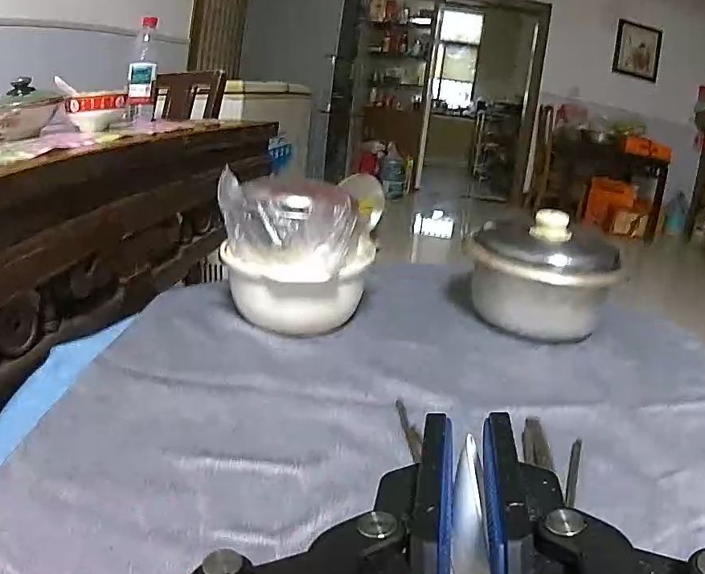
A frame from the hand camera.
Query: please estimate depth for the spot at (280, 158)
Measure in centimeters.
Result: about 229.3 centimeters
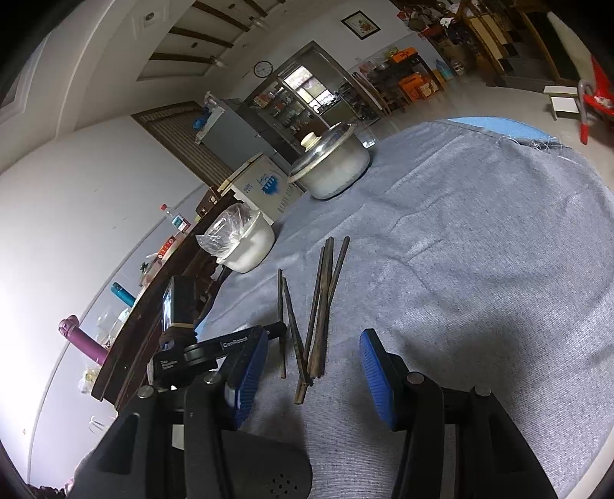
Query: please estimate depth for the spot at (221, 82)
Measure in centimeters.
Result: about 319.8 centimeters
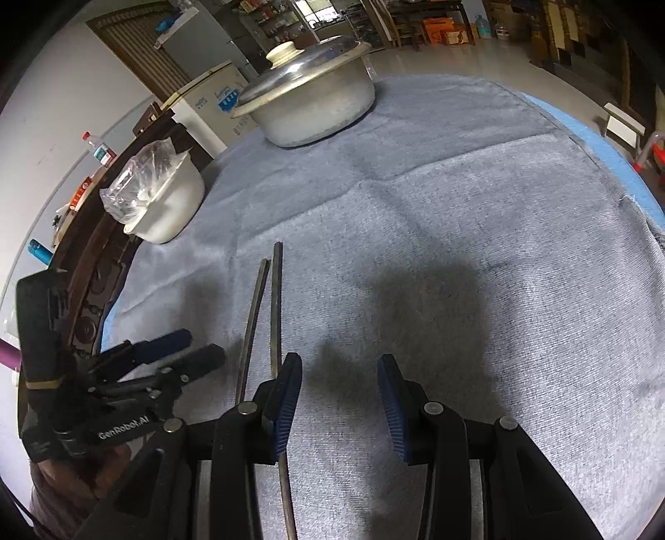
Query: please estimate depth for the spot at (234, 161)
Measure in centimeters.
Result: about 40.9 centimeters
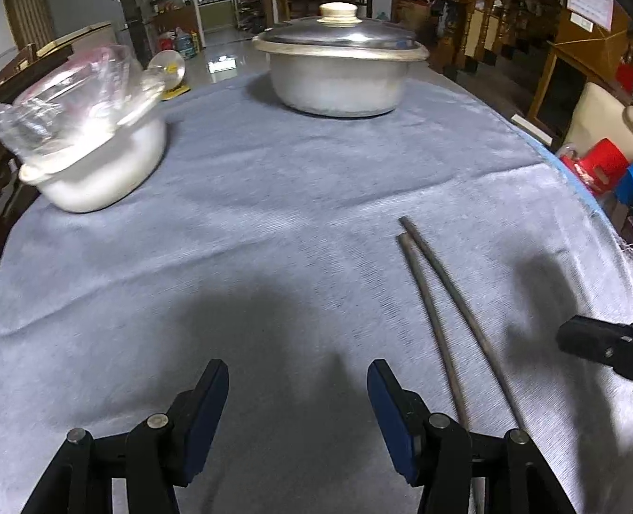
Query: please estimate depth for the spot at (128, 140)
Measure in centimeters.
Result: about 20.5 centimeters
